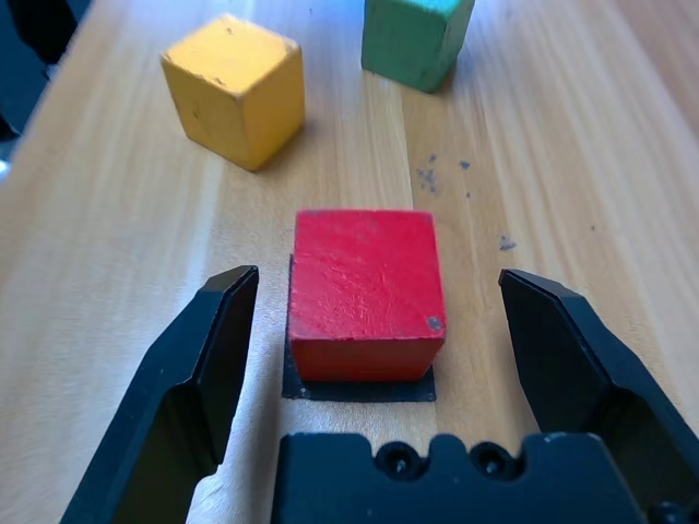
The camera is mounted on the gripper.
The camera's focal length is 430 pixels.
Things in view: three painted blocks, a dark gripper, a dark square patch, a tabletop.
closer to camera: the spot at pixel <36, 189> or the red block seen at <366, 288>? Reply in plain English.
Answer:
The nearer to the camera, of the spot at pixel <36, 189> and the red block seen at <366, 288>, is the red block seen at <366, 288>.
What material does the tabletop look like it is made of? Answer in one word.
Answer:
Wood
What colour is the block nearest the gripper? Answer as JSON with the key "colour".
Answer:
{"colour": "red"}
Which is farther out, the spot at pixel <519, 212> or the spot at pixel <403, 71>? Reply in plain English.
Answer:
Given the spot at pixel <519, 212> and the spot at pixel <403, 71>, the farther one from the lens is the spot at pixel <403, 71>.
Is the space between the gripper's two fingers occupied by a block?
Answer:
Yes, a block is there.
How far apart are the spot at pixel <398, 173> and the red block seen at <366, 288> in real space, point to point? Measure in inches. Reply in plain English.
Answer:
As the crow flies, the spot at pixel <398, 173> to the red block seen at <366, 288> is 3.4 in.
